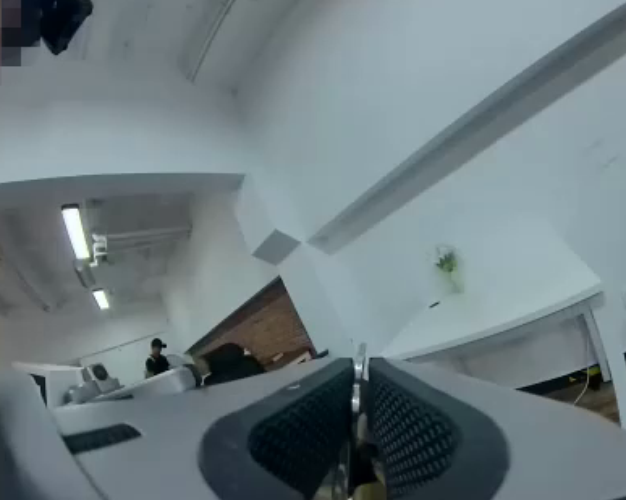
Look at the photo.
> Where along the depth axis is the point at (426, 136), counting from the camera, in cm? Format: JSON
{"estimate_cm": 101.8}
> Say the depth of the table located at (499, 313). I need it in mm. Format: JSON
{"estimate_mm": 645}
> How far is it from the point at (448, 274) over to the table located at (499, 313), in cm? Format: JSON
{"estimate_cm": 51.8}
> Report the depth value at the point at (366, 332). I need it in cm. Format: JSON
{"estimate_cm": 167.9}
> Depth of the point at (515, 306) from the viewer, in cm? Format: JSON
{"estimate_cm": 60.5}
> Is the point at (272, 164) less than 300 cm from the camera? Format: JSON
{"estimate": true}
